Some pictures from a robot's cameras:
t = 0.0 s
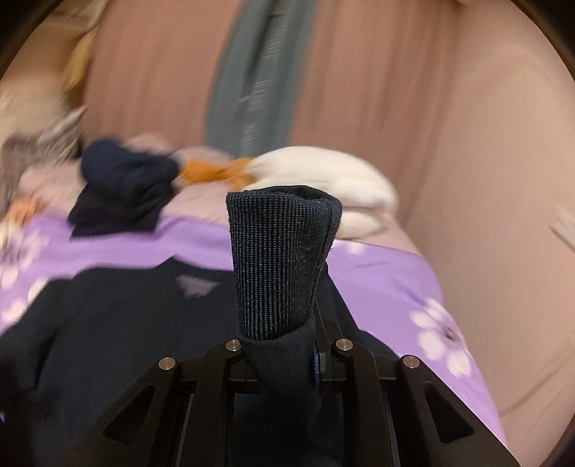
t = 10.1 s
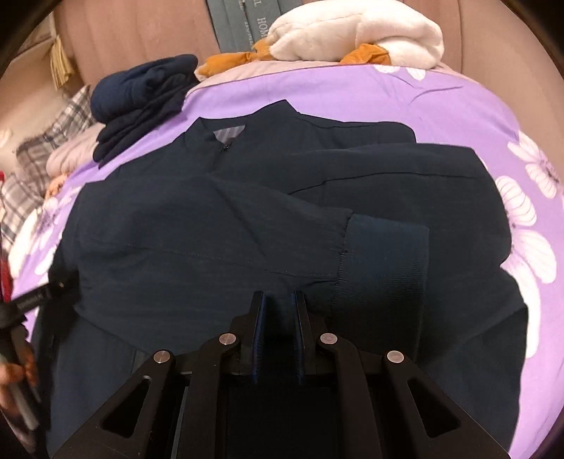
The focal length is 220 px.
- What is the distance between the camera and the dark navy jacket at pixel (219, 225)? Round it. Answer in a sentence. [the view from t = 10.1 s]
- I'd say 0.14 m.
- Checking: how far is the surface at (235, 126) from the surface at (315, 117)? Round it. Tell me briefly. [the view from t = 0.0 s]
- 0.42 m
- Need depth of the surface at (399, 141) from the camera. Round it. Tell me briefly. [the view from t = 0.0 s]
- About 1.06 m.
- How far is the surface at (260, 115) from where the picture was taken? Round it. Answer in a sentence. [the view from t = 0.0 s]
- I'd say 1.00 m.
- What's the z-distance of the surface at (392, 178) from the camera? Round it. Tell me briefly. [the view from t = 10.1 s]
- 0.13 m.
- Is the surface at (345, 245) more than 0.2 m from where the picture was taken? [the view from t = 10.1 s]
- no
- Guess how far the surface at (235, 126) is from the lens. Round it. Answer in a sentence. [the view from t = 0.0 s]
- The surface at (235, 126) sits about 1.03 m away.
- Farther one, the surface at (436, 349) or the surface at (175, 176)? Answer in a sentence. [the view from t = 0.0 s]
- The surface at (175, 176) is deeper.
